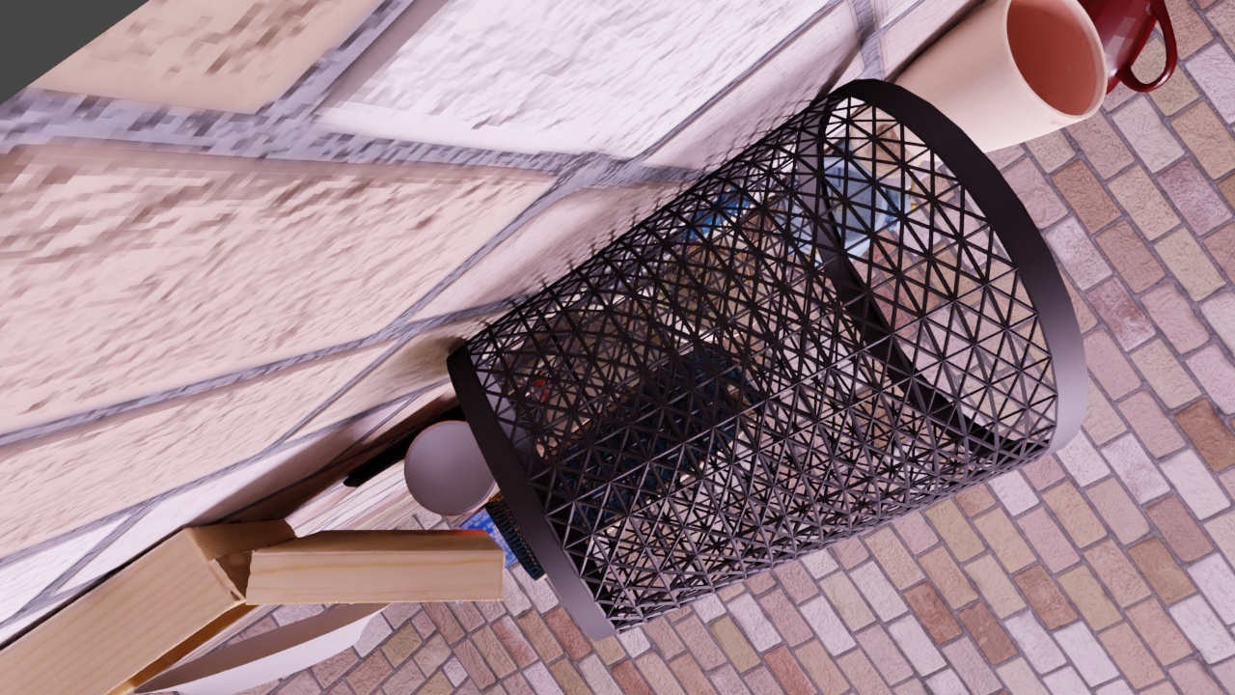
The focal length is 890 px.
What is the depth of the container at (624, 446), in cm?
66.9
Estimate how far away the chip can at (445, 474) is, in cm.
68.0
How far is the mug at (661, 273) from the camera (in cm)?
62.7
